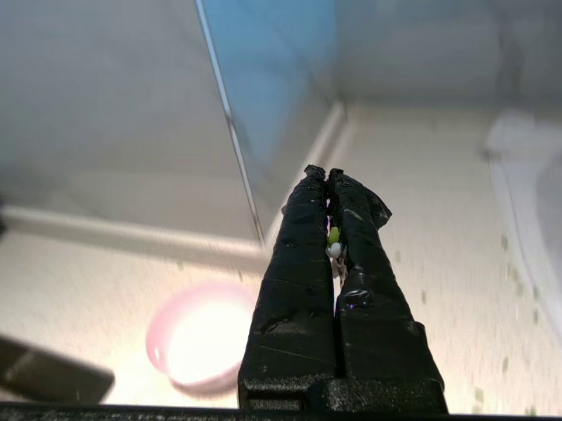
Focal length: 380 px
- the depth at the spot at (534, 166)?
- 55.2 cm
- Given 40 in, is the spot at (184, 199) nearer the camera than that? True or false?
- True
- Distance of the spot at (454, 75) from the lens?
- 65.4 cm
